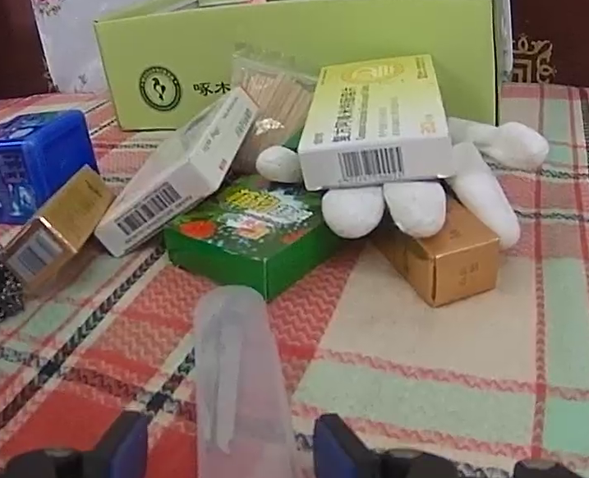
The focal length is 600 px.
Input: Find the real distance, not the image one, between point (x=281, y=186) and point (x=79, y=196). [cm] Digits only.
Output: 9.6
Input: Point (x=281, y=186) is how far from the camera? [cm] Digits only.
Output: 28.7
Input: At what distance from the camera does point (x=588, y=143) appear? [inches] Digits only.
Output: 13.8
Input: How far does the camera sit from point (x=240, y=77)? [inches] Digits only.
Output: 15.3
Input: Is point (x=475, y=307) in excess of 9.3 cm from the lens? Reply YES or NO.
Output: YES
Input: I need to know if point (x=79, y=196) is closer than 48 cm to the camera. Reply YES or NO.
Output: YES
